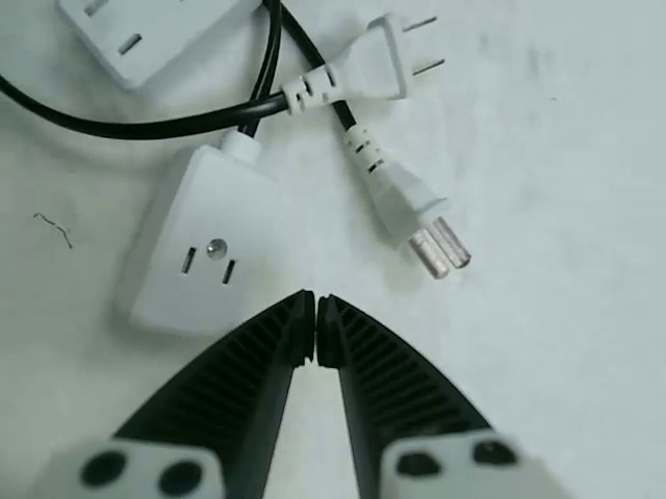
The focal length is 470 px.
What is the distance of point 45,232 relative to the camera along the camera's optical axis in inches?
5.38

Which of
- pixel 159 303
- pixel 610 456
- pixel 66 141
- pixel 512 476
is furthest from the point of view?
pixel 610 456

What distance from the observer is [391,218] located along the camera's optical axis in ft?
0.443

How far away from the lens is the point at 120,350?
0.140 m

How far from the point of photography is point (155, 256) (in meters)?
0.114

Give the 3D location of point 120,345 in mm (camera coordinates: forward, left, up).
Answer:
(140, 67, -29)

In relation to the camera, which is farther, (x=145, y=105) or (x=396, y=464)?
(x=145, y=105)

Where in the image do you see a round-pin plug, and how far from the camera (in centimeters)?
(412, 202), 12.9 centimeters

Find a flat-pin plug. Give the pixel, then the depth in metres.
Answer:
[364,76], 0.132 metres

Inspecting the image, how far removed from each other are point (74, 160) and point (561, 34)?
6.19 inches

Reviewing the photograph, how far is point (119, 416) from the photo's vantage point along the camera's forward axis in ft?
0.463

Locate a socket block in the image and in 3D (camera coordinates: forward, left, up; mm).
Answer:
[198, 250], at (119, 37, 0)

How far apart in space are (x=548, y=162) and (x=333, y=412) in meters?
0.107

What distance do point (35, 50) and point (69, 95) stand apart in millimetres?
16

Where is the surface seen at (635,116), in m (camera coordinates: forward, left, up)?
(0.159, -0.098, 0.045)

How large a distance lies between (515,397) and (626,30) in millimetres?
129

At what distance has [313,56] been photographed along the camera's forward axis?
5.58 inches

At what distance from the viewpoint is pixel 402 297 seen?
0.150m

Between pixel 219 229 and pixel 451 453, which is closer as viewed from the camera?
pixel 451 453

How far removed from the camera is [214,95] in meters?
0.141
